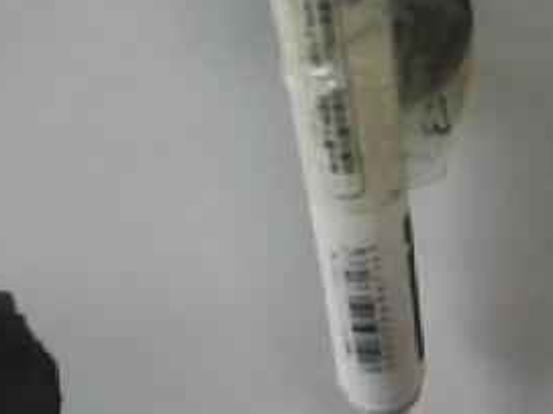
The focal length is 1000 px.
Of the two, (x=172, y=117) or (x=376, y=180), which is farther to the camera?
(x=172, y=117)

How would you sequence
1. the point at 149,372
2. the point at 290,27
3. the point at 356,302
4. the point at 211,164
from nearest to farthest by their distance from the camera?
1. the point at 290,27
2. the point at 356,302
3. the point at 211,164
4. the point at 149,372

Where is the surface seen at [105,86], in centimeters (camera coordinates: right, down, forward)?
(-2.9, -2.1, 17.4)

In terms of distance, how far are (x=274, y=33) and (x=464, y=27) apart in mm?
32

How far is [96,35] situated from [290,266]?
0.054 meters

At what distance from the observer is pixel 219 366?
0.663 feet

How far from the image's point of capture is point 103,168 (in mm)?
183

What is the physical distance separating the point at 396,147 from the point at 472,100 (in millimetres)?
26

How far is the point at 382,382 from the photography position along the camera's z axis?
0.163 meters

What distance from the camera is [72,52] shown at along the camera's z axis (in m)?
0.172

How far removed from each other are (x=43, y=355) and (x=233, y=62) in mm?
72

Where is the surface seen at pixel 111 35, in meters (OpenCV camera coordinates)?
(-0.027, -0.029, 0.169)

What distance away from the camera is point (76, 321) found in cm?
20.2

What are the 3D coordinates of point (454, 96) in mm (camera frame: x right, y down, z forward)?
(28, -17, 155)

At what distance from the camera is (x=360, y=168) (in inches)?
5.72

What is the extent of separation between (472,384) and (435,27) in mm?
80

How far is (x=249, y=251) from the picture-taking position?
18.7 cm

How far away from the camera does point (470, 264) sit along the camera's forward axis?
182 mm

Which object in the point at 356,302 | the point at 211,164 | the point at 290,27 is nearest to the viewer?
the point at 290,27

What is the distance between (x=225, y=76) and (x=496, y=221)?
54 millimetres

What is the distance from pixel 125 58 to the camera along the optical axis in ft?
0.560

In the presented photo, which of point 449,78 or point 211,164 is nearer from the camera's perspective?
point 449,78

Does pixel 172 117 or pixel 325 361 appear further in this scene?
pixel 325 361
